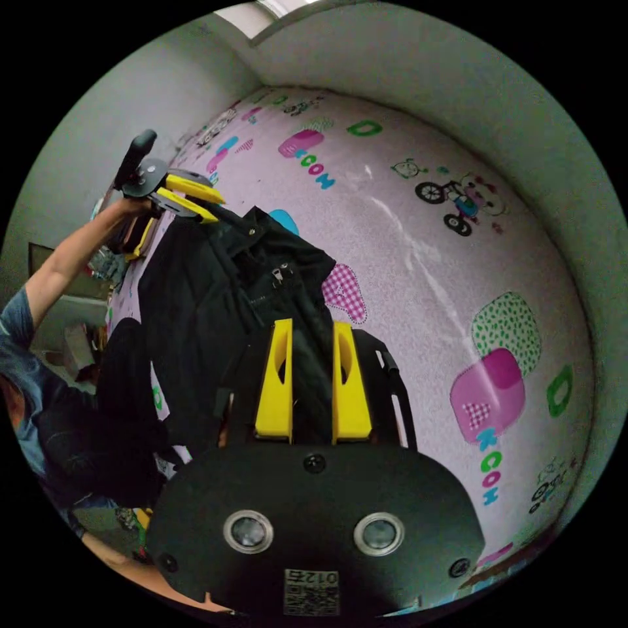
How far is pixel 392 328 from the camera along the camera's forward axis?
0.243m

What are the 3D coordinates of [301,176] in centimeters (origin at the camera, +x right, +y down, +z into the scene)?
(-3.2, -31.7, 33.5)

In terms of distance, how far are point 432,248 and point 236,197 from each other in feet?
1.566

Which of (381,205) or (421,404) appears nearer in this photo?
(421,404)

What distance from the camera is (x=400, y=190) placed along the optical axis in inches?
10.03

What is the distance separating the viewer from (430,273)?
23.0cm

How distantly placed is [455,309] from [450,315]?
0.039ft

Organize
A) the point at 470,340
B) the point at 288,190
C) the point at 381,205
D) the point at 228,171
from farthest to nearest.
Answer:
the point at 228,171 > the point at 288,190 > the point at 381,205 > the point at 470,340

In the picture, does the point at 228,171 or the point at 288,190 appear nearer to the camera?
the point at 288,190

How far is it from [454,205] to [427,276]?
0.484 feet

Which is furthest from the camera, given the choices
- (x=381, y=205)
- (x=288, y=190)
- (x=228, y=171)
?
(x=228, y=171)

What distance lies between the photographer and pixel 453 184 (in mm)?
219

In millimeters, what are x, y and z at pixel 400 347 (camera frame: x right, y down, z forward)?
(117, 38, 237)

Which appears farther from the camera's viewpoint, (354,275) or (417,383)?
(354,275)

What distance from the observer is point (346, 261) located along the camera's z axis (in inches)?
10.95

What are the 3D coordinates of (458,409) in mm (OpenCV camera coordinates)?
(202, 126, 193)

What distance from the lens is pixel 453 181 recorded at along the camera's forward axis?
0.218 m

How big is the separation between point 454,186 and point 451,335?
0.879 feet

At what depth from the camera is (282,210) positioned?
0.338 metres

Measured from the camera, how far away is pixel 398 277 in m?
0.247

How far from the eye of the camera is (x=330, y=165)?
312 mm

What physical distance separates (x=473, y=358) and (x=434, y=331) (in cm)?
7.2

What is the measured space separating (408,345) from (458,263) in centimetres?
14.4
